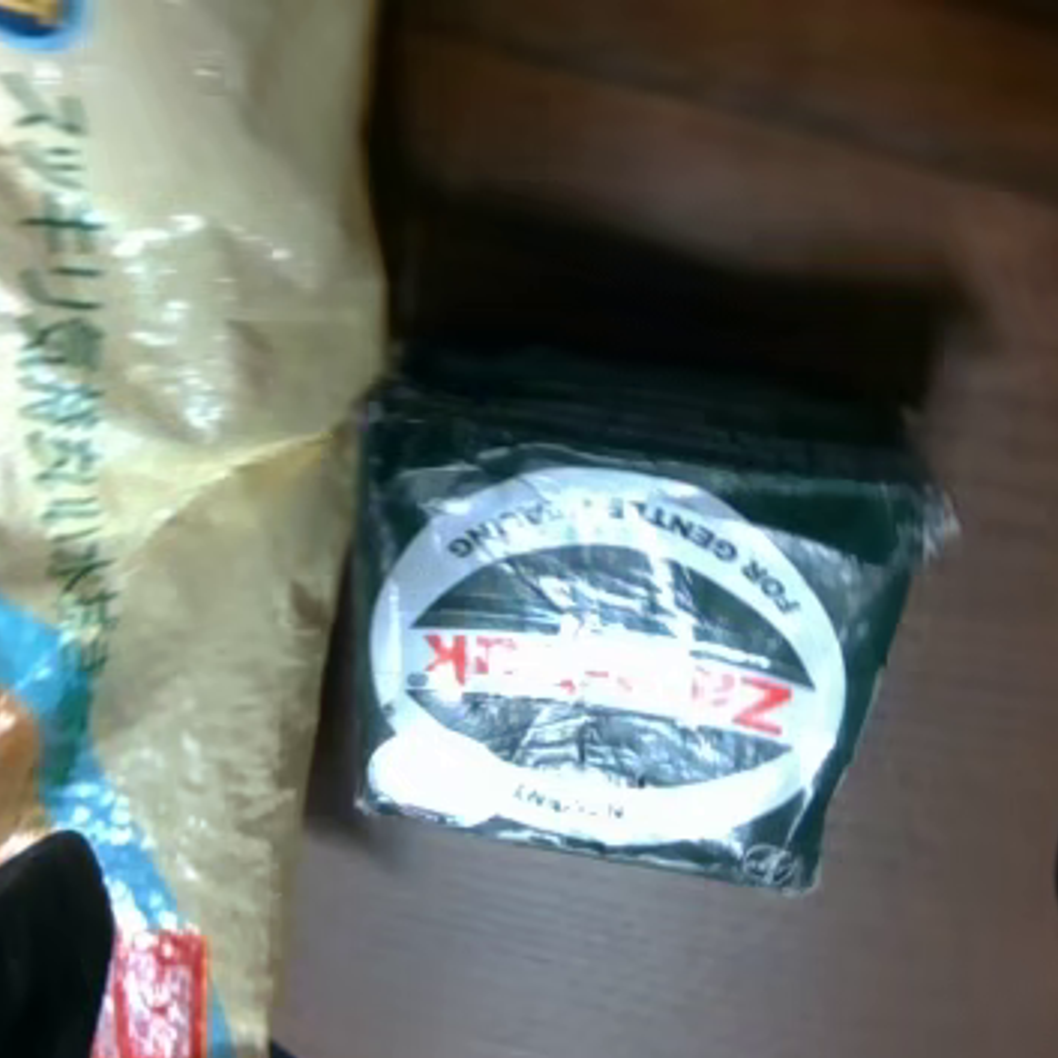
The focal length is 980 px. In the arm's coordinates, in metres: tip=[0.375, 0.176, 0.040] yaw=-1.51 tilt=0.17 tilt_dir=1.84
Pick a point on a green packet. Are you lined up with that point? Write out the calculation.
Green packet: at (651, 534)
Spot straight below the gripper: (587, 724)
Error right in the picture ≈ 0.007 m
Error up in the picture ≈ 0.027 m
Picture right, in the arm's axes = (cos(yaw), sin(yaw)) = (cos(-1.51), sin(-1.51)) = (0.061, -0.998)
Picture up, in the arm's axes = (-sin(yaw), cos(yaw)) = (0.998, 0.061)
Move = error right × picture right + error up × picture up = 0.007 × (0.061, -0.998) + 0.027 × (0.998, 0.061) = (0.027, -0.005) m
Goal = tip + move = (0.375, 0.176) + (0.027, -0.005) = (0.402, 0.171) m
Length of the move = √(0.027² + (-0.005)²) = 0.027 m
Lined up (within 0.02 m)? 0.027 ≥ 0.02, so no
